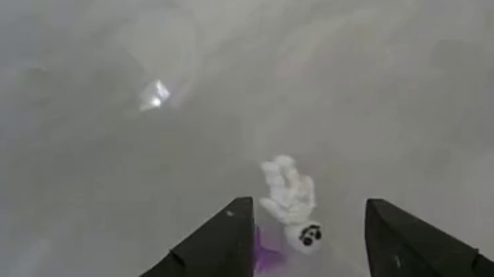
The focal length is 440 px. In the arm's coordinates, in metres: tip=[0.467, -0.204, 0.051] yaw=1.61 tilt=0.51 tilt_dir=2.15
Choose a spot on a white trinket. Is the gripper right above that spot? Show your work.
White trinket: pixel (290, 194)
Spot straight below the gripper: (239, 183)
Offset right in the picture ≈ 0.020 m
Offset up in the picture ≈ -0.006 m
Picture right, in the arm's axes = (cos(yaw), sin(yaw)) = (cos(1.61), sin(1.61)) = (-0.039, 0.999)
Picture up, in the arm's axes = (-sin(yaw), cos(yaw)) = (-0.999, -0.039)
Move = offset right * picture right + offset up * picture up = 0.020 * (-0.039, 0.999) + (-0.006) * (-0.999, -0.039) = (0.005, 0.020) m
New position = tip + move = (0.467, -0.204) + (0.005, 0.020) = (0.472, -0.184) m
Distance to move = sqrt(0.005^2 + 0.020^2) = 0.021 m
Lined up (within 0.02 m)? 0.021 >= 0.02, so no
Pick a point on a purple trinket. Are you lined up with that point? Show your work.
Purple trinket: pixel (267, 252)
Spot straight below the gripper: (239, 183)
Offset right in the picture ≈ 0.011 m
Offset up in the picture ≈ -0.027 m
Picture right, in the arm's axes = (cos(yaw), sin(yaw)) = (cos(1.61), sin(1.61)) = (-0.039, 0.999)
Picture up, in the arm's axes = (-sin(yaw), cos(yaw)) = (-0.999, -0.039)
Move = offset right * picture right + offset up * picture up = 0.011 * (-0.039, 0.999) + (-0.027) * (-0.999, -0.039) = (0.027, 0.012) m
New position = tip + move = (0.467, -0.204) + (0.027, 0.012) = (0.494, -0.192) m
Distance to move = sqrt(0.027^2 + 0.012^2) = 0.030 m
Lined up (within 0.02 m)? 0.030 >= 0.02, so no
